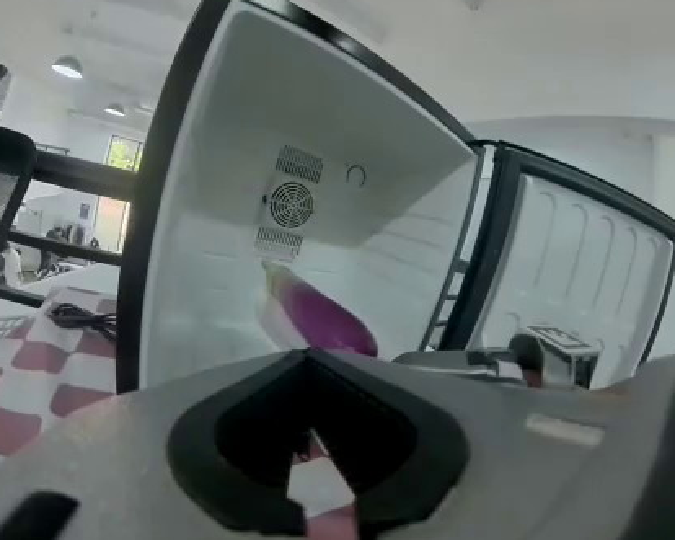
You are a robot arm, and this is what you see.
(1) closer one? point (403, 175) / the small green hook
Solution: There isn't a small green hook in this view.
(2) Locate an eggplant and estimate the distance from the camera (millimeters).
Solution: (333, 317), 193 millimetres
